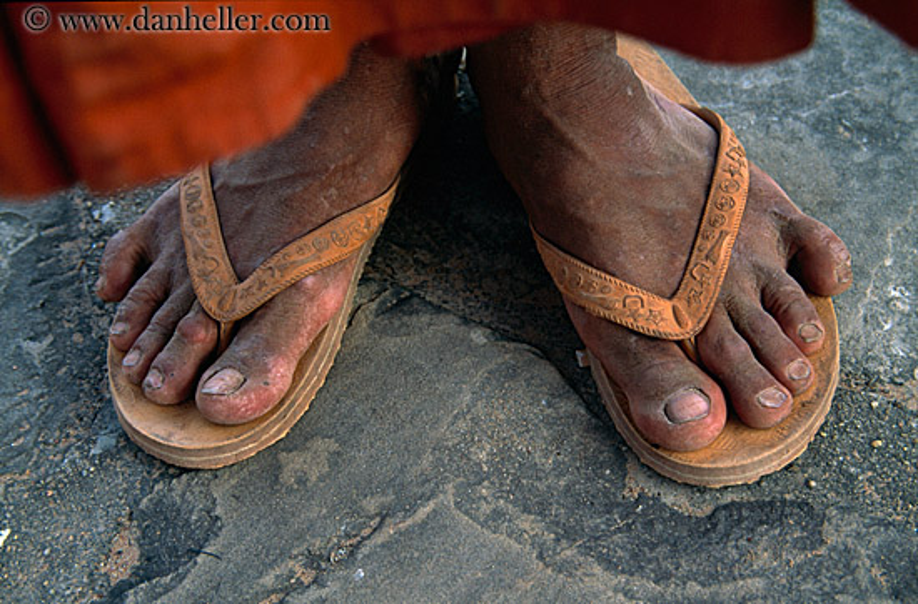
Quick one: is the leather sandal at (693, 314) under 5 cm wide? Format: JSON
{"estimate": false}
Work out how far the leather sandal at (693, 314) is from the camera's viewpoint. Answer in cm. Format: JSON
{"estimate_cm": 49.6}
